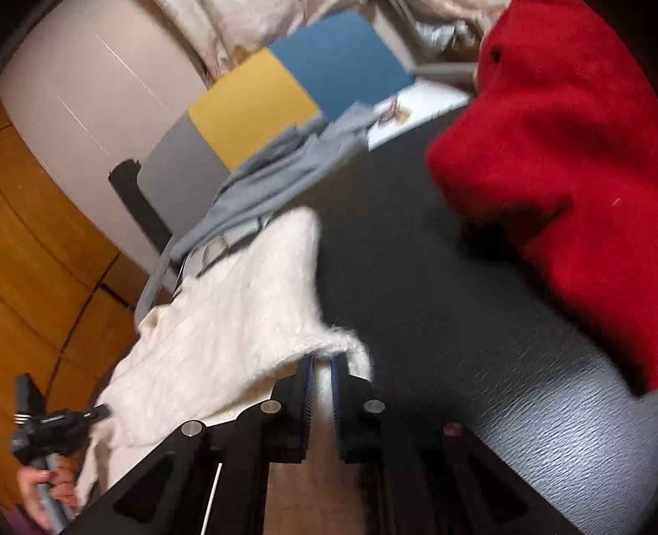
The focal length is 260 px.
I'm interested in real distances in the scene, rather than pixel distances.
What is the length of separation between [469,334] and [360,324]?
67mm

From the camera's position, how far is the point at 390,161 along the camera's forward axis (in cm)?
28.1

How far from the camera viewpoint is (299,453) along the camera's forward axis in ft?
0.193

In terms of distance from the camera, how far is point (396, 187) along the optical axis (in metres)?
0.237

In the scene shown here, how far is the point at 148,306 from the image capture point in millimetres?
652

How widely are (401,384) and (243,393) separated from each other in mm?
87

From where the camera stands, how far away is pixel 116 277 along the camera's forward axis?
40.04 inches

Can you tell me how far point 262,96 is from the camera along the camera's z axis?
2.387 feet

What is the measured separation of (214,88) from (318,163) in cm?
57.6

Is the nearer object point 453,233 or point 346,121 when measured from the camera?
point 453,233

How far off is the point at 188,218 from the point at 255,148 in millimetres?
390

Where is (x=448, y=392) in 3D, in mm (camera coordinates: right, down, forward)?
(57, 57, 101)

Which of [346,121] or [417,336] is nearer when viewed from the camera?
[417,336]

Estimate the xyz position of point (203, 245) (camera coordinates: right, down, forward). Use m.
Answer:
(-0.398, -0.075, 0.751)

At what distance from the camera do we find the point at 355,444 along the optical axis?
6.1 cm

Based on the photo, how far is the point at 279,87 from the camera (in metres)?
0.717

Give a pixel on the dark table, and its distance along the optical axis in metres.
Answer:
[432, 288], 0.145 metres

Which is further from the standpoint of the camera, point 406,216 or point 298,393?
point 406,216

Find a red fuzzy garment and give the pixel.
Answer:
(557,162)
